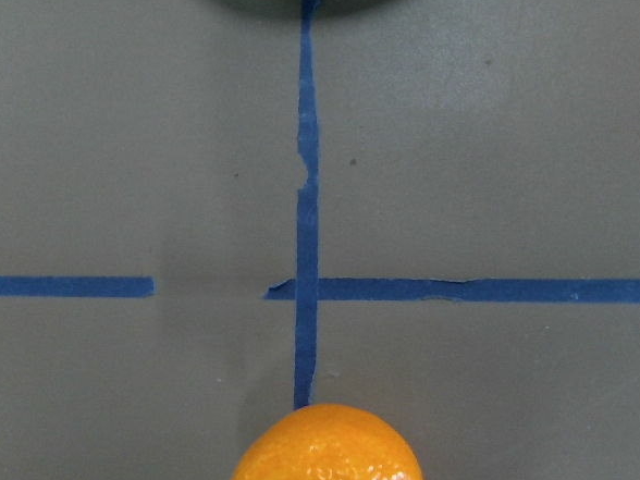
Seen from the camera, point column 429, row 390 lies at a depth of 21.6 cm.
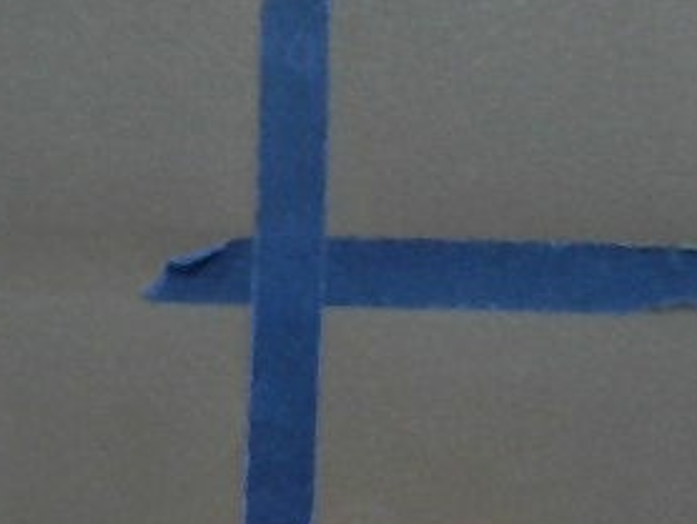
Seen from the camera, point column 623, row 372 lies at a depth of 17.7 cm.
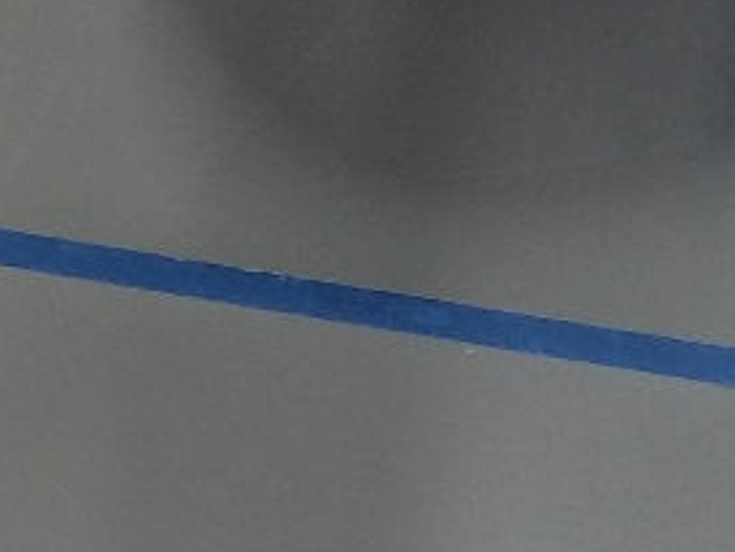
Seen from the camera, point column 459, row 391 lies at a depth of 32.9 cm.
